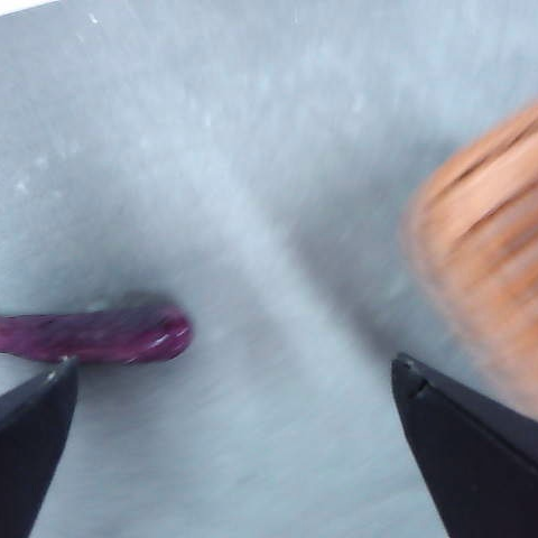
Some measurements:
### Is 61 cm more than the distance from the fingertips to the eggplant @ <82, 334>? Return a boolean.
True

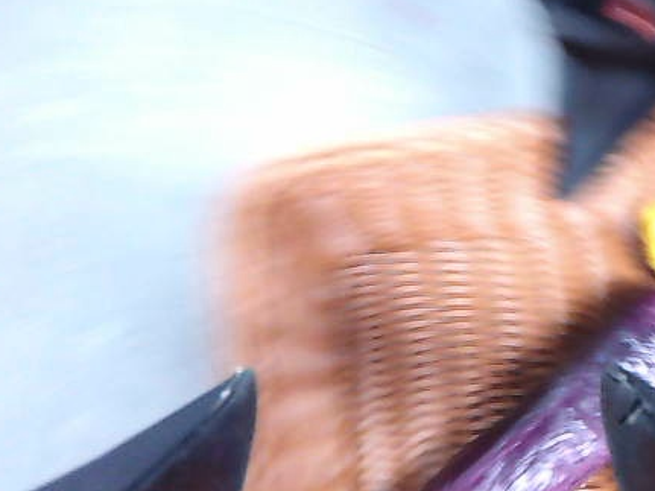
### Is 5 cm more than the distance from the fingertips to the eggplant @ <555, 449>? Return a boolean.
False

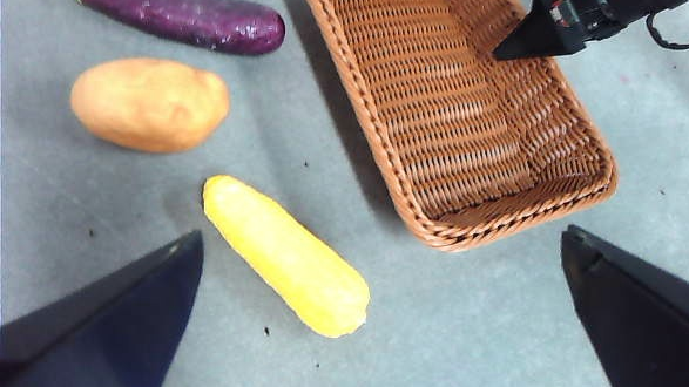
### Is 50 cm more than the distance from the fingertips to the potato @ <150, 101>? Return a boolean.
True

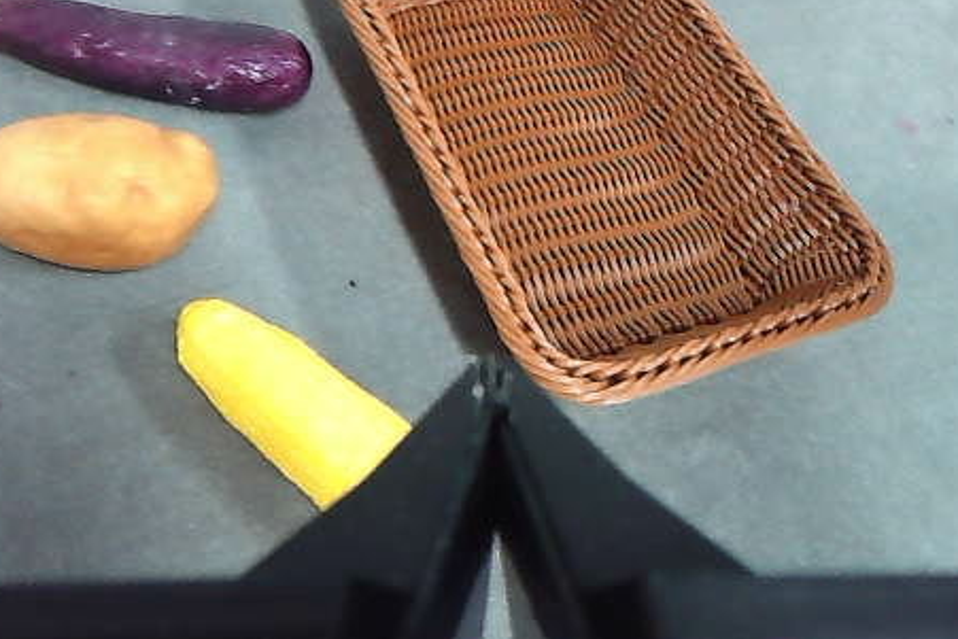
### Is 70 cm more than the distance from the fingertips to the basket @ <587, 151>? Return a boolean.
True

